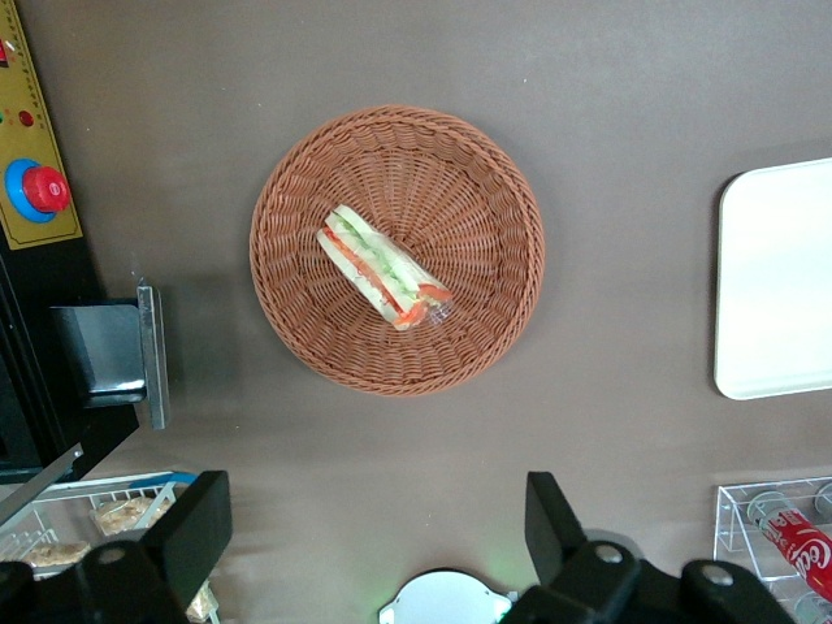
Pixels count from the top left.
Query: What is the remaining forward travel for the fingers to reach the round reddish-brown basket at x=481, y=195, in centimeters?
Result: 38.3 cm.
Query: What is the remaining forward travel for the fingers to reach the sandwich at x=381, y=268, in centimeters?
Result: 30.8 cm.
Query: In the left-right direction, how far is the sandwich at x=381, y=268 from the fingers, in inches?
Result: Left 0.8 in.
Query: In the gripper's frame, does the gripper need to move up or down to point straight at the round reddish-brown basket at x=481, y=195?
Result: Up.
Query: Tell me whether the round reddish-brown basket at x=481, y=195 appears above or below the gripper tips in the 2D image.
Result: Above.
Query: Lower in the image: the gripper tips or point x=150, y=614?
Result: Point x=150, y=614.
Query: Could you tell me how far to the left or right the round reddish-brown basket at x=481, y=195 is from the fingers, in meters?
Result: Right 0.079 m.
